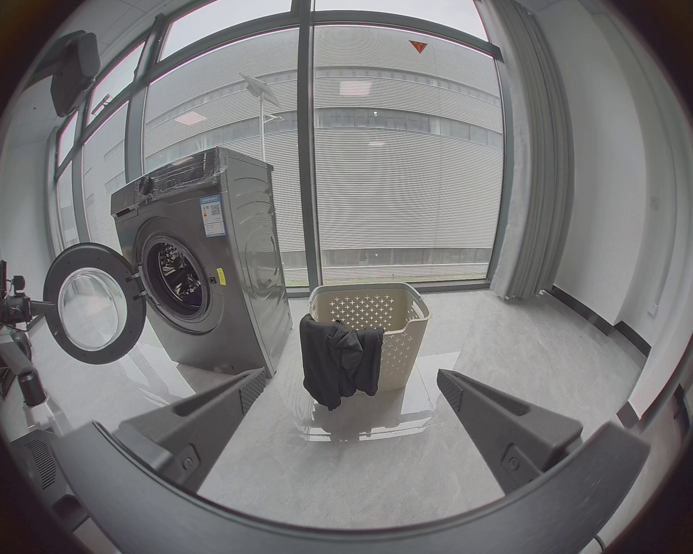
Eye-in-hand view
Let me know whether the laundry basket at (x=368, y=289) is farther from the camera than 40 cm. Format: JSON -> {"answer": true}
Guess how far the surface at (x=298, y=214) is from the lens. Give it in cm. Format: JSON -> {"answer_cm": 111.7}
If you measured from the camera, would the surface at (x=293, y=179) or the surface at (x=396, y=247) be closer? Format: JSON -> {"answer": "surface at (x=293, y=179)"}
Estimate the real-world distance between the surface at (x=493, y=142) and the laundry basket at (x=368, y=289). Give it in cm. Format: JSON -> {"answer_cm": 146.0}
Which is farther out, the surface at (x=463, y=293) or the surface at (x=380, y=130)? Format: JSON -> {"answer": "surface at (x=463, y=293)"}
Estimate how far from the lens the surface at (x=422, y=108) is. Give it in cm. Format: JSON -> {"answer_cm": 90.2}
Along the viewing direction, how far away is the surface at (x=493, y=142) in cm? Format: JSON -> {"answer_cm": 97.4}
